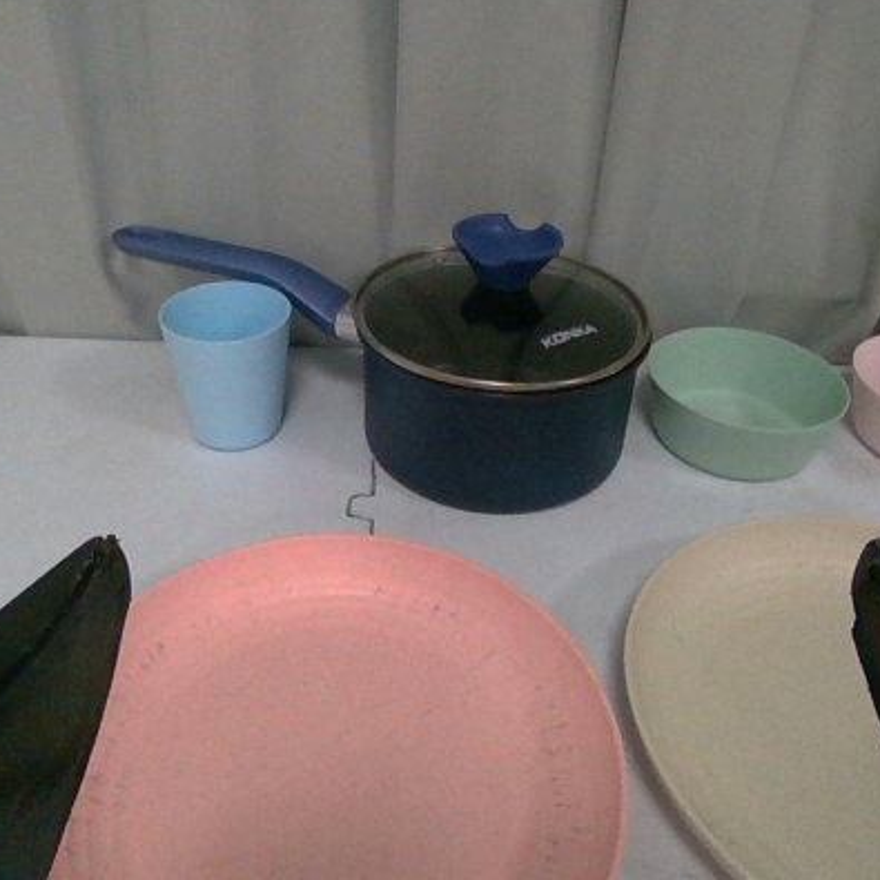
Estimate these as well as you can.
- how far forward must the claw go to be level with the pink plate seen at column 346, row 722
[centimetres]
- 17.3 centimetres
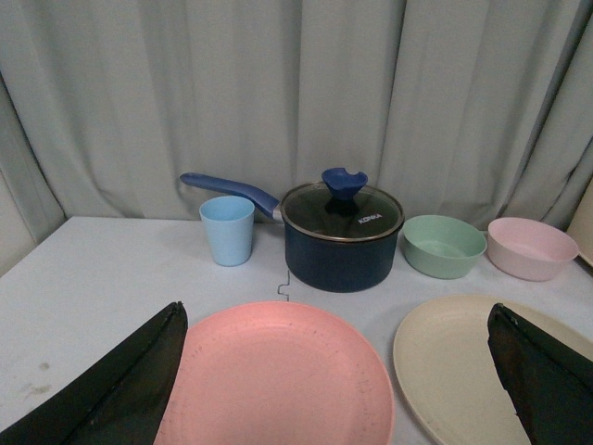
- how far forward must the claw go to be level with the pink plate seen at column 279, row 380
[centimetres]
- 17.3 centimetres
